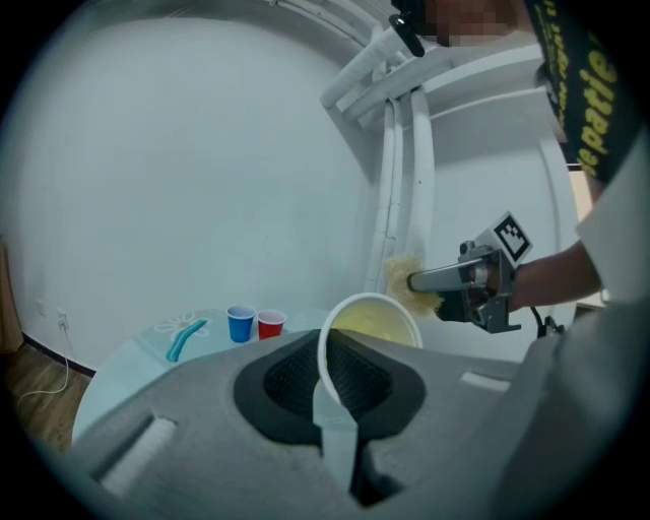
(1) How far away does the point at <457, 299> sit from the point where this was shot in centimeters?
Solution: 17.0
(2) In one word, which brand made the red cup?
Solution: Unknown
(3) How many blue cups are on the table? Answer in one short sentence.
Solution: There is one blue cup on the table.
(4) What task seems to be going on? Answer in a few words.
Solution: Possibly cleaning a container with a sponge
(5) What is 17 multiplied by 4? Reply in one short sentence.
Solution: 17 multiplied by 4 is 68.
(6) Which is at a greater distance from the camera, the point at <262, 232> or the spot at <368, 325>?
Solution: point at <262, 232>
